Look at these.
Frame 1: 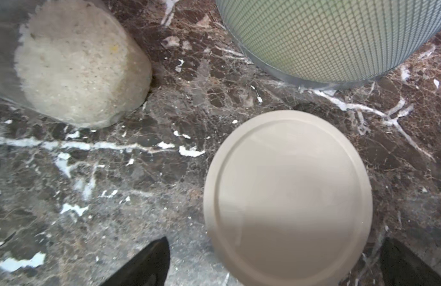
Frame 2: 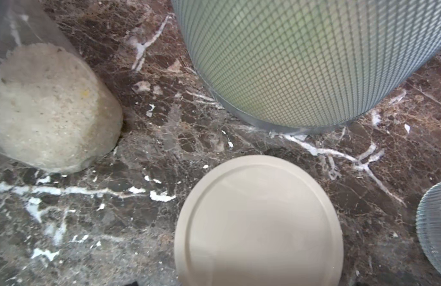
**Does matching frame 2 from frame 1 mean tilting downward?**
no

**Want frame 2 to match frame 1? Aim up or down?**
down

